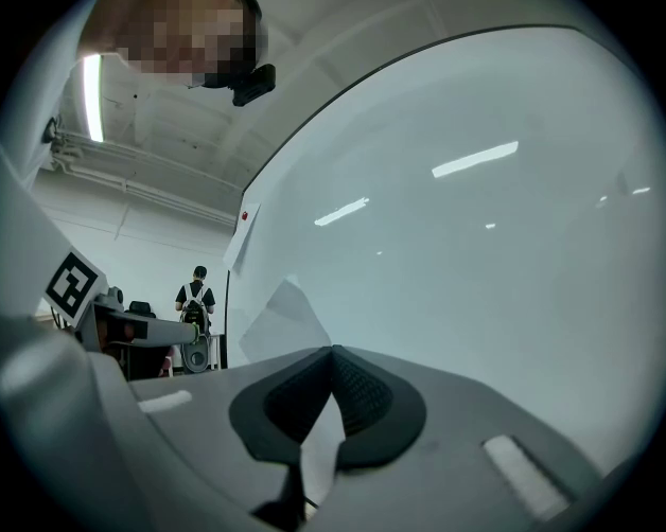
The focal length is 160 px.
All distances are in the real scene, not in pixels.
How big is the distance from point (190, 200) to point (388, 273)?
3.529 m

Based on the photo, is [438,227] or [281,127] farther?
[281,127]

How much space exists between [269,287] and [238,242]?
0.274m

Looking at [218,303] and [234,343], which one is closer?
[234,343]

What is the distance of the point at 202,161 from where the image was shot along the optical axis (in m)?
2.194

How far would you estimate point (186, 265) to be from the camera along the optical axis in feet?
7.713

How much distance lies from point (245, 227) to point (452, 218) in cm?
50.0

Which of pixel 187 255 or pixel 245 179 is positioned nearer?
pixel 187 255

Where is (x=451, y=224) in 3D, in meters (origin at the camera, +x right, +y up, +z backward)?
(0.099, 0.035, -0.114)

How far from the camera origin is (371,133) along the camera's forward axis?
0.182m

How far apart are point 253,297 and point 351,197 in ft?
0.967

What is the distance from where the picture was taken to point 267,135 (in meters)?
2.046

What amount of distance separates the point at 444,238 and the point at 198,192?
366.7 cm

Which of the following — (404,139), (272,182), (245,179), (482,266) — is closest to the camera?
(482,266)

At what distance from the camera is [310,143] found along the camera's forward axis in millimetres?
284

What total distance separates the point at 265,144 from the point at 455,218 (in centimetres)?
317.6

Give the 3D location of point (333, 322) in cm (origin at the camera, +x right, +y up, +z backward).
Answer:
(0.1, -6.6, -18.1)

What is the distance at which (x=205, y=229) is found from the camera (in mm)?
2720

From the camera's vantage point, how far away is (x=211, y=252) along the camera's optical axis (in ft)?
9.028

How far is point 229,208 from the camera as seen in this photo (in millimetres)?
2754

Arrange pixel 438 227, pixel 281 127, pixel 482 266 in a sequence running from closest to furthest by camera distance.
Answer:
pixel 482 266 < pixel 438 227 < pixel 281 127

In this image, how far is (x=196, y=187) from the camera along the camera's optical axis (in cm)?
228.5

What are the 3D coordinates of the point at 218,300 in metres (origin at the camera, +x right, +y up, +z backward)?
(-2.178, -0.661, -2.657)
